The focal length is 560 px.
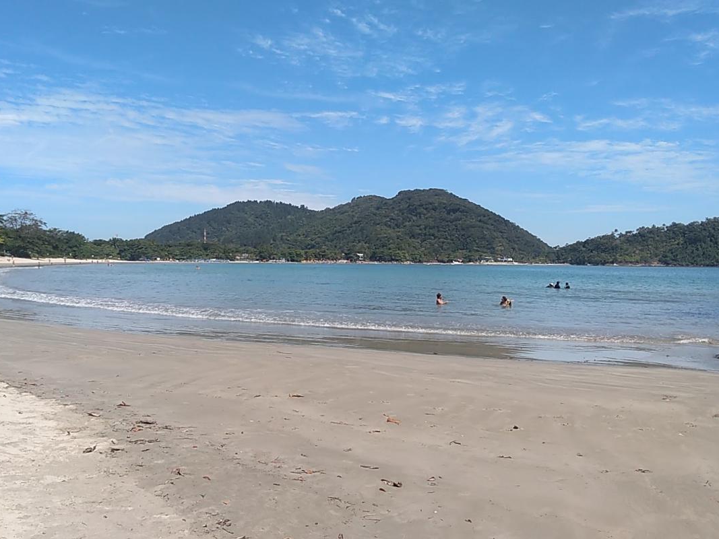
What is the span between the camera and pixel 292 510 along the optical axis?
13.7 ft

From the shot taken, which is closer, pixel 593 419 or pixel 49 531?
pixel 49 531

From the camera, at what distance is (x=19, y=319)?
19.4 m

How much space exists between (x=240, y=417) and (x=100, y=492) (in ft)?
8.68

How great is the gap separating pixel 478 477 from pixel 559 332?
608 inches

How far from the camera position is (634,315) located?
26.0m

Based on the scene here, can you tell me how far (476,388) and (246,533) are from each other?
571cm

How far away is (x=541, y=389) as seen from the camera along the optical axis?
9.03 m

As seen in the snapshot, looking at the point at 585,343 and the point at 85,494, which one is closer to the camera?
the point at 85,494

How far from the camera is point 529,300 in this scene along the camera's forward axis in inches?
1426

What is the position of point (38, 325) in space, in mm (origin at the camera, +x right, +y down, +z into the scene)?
(-10065, 1751, 17529)

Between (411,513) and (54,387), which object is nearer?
(411,513)

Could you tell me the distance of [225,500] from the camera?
4.30 metres

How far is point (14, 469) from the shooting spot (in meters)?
4.66

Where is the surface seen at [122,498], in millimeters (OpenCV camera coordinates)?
(-1796, 1741, 4245)

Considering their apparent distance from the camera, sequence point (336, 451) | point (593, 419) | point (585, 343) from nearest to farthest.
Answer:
point (336, 451)
point (593, 419)
point (585, 343)

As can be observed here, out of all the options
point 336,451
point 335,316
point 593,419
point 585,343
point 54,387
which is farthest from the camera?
point 335,316

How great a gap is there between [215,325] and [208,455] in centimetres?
1429

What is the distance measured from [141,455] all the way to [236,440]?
99cm

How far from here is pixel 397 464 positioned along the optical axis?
17.3 ft

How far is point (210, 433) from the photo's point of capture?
6146 mm

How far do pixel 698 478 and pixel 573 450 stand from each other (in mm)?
1171

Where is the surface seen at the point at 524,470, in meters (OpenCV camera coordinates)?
(1.54, 1.88, 5.16)
